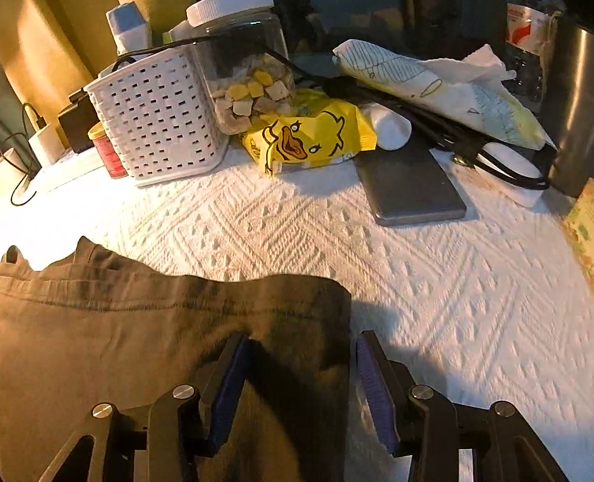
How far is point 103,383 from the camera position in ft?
0.371

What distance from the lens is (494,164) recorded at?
0.542 feet

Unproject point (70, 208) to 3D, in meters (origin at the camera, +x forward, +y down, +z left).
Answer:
(0.252, -0.044, 0.259)

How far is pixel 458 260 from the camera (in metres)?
0.146

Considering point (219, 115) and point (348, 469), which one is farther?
point (219, 115)

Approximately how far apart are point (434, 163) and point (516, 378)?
16.1 centimetres

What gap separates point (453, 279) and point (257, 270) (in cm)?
11.0

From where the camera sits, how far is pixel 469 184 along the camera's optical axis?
0.183 m

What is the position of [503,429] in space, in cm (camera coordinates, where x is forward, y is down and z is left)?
(4.9, 4.9, -5.5)

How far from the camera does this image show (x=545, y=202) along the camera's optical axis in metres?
0.165

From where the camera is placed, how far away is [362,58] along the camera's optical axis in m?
0.156

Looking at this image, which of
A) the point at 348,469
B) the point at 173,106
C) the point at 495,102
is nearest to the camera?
the point at 348,469

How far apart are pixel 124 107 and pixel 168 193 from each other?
0.283 feet

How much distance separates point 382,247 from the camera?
16.0 centimetres

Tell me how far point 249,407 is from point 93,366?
99 mm

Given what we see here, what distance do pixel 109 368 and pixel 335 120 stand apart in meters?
0.212

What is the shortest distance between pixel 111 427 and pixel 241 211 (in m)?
0.161

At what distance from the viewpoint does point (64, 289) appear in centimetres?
15.9

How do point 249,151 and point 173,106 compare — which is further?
point 249,151

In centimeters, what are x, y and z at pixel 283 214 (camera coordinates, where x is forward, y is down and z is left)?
(18.8, -1.8, 0.9)

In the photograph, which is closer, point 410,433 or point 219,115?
point 410,433

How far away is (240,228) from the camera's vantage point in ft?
0.612

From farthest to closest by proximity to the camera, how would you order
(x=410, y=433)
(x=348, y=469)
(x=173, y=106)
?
(x=173, y=106) → (x=348, y=469) → (x=410, y=433)
